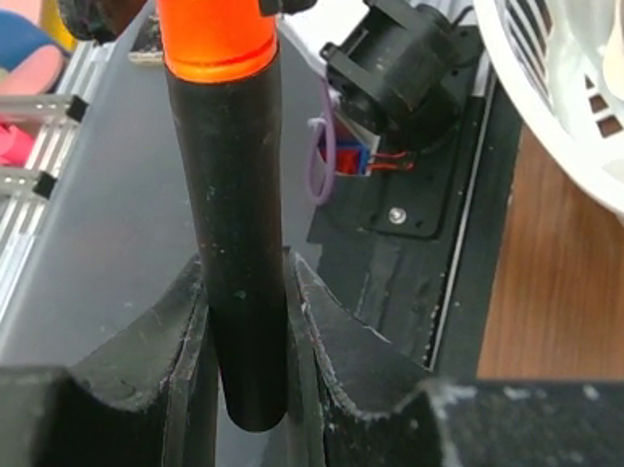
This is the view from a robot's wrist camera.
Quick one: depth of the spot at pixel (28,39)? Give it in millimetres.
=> 1843
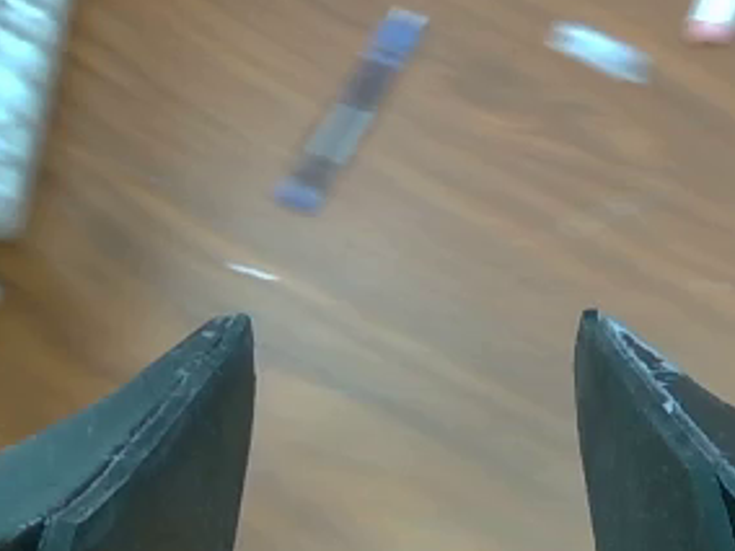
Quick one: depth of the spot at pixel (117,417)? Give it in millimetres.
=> 103
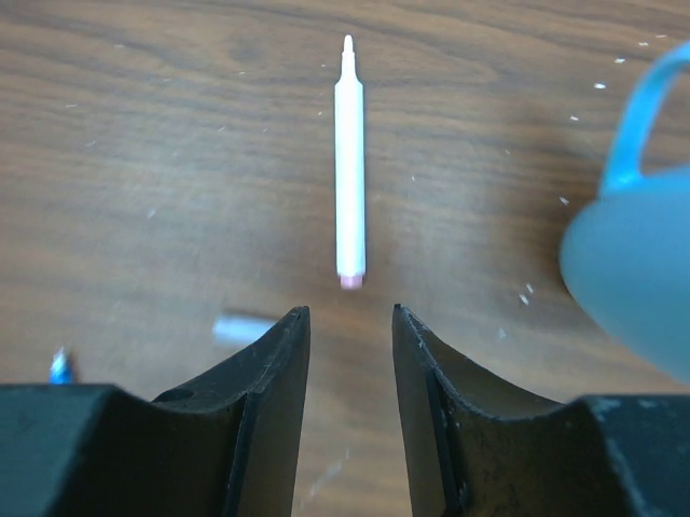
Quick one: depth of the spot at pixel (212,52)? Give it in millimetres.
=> 190
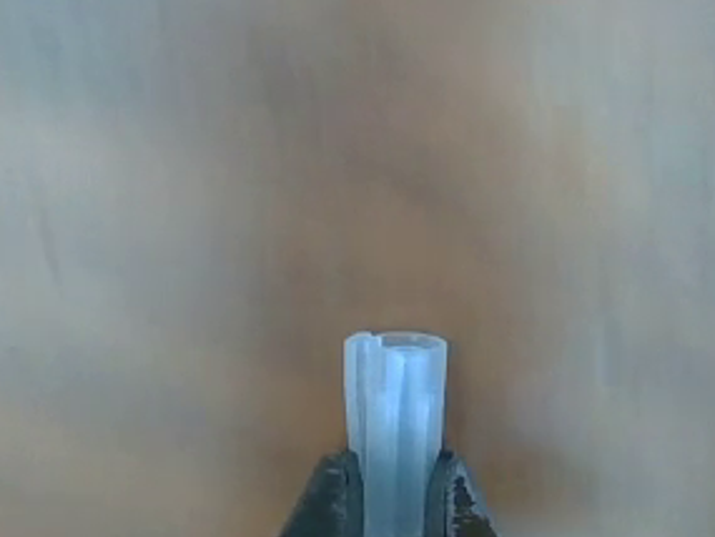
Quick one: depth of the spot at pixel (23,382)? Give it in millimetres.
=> 150
